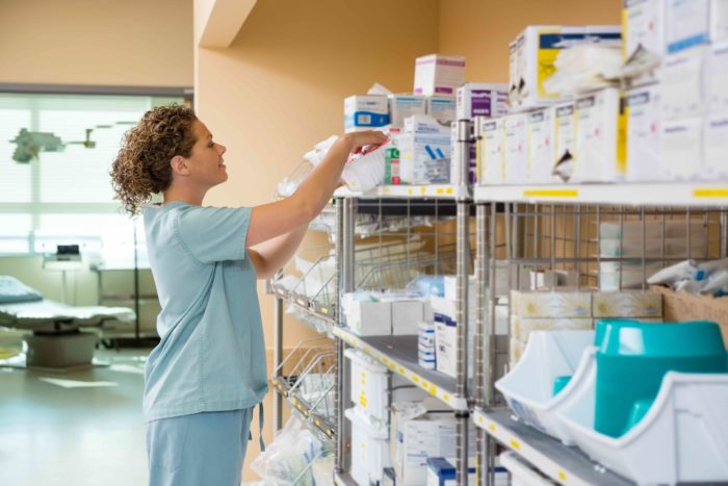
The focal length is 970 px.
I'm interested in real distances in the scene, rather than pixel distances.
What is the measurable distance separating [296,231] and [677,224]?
121 centimetres

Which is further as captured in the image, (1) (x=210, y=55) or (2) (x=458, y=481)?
(1) (x=210, y=55)

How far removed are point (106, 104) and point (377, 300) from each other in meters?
6.42

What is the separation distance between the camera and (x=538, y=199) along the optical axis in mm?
1788

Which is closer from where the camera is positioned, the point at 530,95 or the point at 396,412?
the point at 530,95

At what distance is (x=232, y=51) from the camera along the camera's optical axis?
17.4 feet

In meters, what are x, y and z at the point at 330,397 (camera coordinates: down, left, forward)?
(0.65, 0.14, 4.11)

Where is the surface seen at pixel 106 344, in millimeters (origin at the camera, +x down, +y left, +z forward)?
(1021, 2579, 9688)

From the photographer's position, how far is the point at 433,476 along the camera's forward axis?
8.45 ft

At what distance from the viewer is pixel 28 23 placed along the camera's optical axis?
7.19 metres

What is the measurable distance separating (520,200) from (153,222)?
133 cm

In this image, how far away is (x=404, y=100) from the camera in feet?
10.4

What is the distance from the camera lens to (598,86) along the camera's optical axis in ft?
5.09

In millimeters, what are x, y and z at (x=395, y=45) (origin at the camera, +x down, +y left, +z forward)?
(-1127, -181, 5512)

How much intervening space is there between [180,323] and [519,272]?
101 centimetres

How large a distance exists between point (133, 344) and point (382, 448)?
272 inches

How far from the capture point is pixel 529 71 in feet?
5.93

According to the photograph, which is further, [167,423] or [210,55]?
[210,55]

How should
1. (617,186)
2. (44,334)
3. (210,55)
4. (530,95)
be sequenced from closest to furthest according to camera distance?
1. (617,186)
2. (530,95)
3. (210,55)
4. (44,334)

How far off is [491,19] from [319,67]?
1102 millimetres

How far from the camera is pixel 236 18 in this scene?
4473 millimetres

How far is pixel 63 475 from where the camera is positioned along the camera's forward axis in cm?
551

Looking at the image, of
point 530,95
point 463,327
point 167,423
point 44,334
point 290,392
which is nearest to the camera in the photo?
point 530,95
